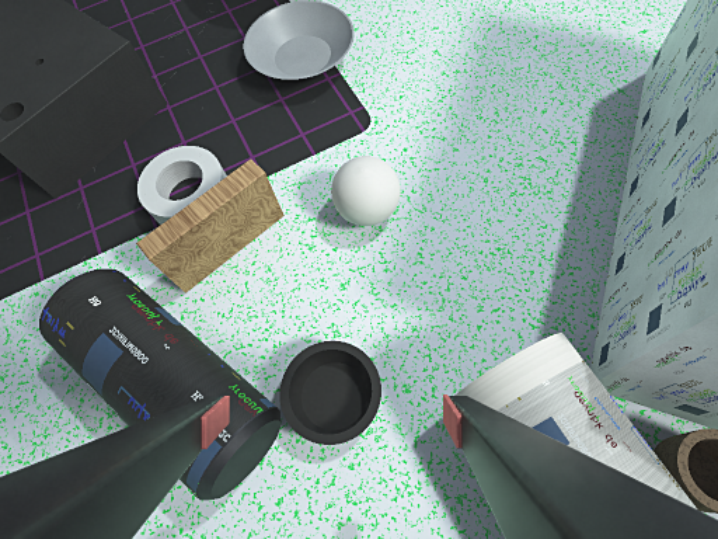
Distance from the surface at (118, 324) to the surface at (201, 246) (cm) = 6.4
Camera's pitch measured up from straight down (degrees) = 26
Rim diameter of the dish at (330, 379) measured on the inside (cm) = 4.4
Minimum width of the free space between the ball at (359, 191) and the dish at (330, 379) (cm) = 7.4
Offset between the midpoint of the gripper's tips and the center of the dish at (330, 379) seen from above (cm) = 2.6
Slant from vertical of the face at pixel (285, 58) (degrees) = 90
